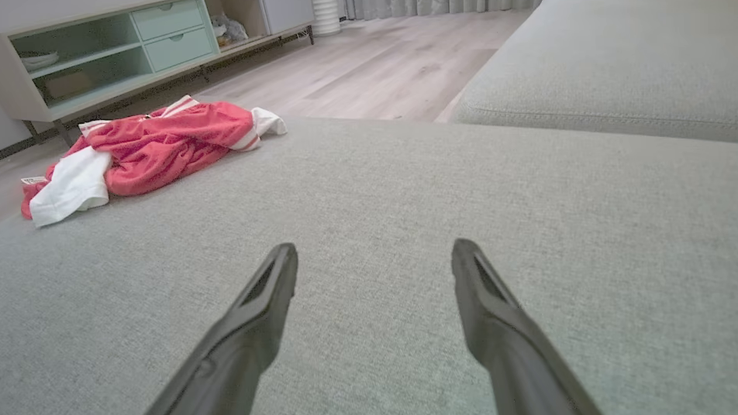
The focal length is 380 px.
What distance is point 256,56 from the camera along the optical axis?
2939 mm

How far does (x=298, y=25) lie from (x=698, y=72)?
9.260 feet

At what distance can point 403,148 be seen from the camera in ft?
1.169

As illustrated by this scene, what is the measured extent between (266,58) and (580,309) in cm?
303.0

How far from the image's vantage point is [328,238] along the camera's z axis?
25.0 cm

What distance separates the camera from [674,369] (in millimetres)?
145

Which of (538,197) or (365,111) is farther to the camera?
(365,111)

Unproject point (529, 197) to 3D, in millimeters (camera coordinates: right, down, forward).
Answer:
(106, -6, 254)

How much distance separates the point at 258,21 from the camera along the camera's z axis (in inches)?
103.33

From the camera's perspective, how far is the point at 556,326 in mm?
170

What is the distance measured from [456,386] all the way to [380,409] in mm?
33

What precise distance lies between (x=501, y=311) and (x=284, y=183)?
0.270 meters

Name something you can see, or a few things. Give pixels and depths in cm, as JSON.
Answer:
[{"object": "garment", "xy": [143, 149], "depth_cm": 36.3}]

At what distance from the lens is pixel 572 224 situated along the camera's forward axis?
225 mm

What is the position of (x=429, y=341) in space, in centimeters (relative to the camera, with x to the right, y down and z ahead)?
(2.8, 6.2, 17.4)

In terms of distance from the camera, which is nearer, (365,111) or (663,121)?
(663,121)

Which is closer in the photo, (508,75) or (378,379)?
(378,379)

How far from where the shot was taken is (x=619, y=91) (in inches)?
19.30
